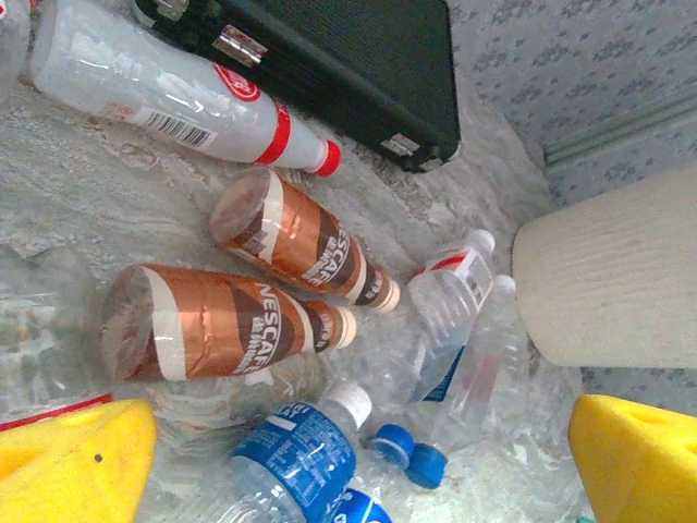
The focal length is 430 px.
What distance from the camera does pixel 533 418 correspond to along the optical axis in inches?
21.03

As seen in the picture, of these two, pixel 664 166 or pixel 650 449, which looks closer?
pixel 650 449

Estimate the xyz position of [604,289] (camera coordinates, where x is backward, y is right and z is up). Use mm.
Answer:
(-493, 292, -32)

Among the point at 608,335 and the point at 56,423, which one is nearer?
the point at 56,423

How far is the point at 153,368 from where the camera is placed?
0.633ft

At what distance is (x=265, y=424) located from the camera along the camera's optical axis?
250mm

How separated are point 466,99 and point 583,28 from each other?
171mm

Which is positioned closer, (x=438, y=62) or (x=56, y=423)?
(x=56, y=423)

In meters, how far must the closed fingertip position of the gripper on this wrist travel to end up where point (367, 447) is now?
0.266

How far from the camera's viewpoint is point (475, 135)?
60.4 cm

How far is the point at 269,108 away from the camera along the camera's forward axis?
286 millimetres

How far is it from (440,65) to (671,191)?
282 mm

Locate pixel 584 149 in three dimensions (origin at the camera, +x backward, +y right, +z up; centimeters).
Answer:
(-81.0, 44.0, 21.5)

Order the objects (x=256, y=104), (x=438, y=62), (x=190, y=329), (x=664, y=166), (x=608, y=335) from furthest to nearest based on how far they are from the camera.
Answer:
(x=664, y=166)
(x=608, y=335)
(x=438, y=62)
(x=256, y=104)
(x=190, y=329)

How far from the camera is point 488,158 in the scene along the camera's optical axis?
0.616m

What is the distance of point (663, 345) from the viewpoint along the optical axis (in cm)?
46.7

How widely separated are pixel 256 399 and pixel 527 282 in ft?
1.354

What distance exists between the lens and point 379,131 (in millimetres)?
384

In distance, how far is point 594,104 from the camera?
2.354 feet

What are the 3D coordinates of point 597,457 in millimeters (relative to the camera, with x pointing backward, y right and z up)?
(-83, 48, -38)

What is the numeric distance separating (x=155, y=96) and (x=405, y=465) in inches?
11.73

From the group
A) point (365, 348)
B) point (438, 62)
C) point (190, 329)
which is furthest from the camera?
point (438, 62)

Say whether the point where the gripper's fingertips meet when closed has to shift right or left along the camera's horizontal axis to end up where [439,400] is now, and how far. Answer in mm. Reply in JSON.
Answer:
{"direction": "right", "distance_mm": 70}

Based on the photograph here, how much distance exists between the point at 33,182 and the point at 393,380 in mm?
294

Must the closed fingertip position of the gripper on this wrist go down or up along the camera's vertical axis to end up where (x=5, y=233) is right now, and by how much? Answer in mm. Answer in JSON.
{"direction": "up", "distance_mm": 49}

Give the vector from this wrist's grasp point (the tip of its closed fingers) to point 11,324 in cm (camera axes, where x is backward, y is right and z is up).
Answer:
(-6.9, -13.3, 1.1)

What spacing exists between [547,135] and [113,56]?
0.780m
